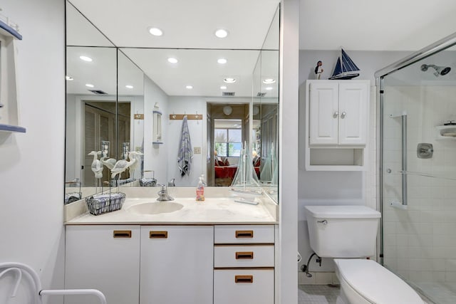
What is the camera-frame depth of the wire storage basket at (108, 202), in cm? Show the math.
Edge pixels: (87, 206), (125, 197)
Actual span across the line of sight ≈ 29.7 cm
Apparent span = √((125 − 87)² + (206 − 197)²) = 39 px
Focal length ≈ 200 px
Distance from the camera = focal length × actual span ÷ apparent span = 200 × 29.7 ÷ 39 = 152.3 cm
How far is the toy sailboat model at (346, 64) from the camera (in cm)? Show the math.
Edge pixels: (333, 70), (360, 70)
Actual span across the line of sight ≈ 25.6 cm
Apparent span = 360 − 333 = 27 px
Distance from the camera = focal length × actual span ÷ apparent span = 200 × 25.6 ÷ 27 = 189.6 cm
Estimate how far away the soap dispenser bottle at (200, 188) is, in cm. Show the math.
Edge pixels: (202, 175), (201, 201)
Actual span across the line of sight ≈ 24.4 cm
Apparent span = √((202 − 201)² + (201 − 175)²) = 26 px
Distance from the camera = focal length × actual span ÷ apparent span = 200 × 24.4 ÷ 26 = 187.7 cm
